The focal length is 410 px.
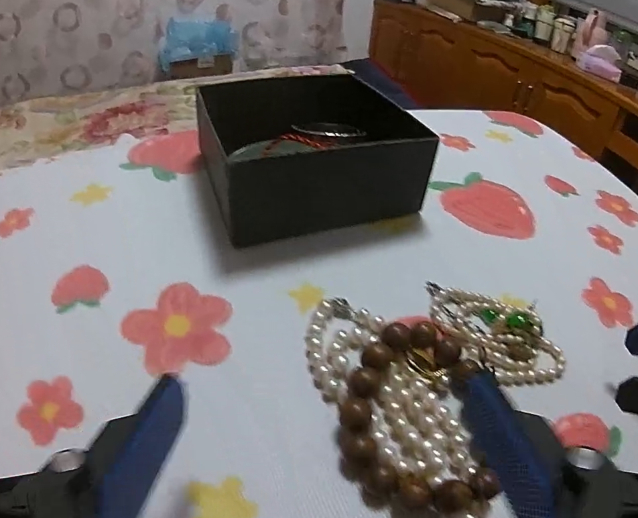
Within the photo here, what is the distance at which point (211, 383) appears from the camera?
16.7 cm

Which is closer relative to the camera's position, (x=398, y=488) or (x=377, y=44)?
(x=398, y=488)

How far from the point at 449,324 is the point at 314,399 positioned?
0.082 m

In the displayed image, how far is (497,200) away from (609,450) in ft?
0.666

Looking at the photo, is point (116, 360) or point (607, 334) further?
point (607, 334)

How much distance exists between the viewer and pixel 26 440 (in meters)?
0.131

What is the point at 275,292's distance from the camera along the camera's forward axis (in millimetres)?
209

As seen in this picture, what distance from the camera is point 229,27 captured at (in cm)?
179.1

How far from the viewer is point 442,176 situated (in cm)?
31.2

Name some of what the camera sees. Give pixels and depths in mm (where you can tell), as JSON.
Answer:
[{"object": "brown wooden bead bracelet", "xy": [394, 407]}, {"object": "wooden cabinet", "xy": [519, 90], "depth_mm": 1330}, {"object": "bed", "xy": [62, 116], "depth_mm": 1028}, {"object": "black open box", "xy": [321, 162], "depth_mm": 210}]

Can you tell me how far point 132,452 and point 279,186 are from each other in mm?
159

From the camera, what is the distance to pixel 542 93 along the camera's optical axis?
1242 millimetres

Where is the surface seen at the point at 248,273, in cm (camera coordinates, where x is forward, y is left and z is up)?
(21.8, 3.8, -0.8)

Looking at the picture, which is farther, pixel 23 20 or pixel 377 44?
pixel 377 44

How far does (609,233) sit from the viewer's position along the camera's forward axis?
281 mm

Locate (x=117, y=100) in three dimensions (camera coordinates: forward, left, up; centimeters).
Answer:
(112.0, 64.6, 50.9)

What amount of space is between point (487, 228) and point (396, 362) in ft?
0.463

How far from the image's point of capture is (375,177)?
231 mm
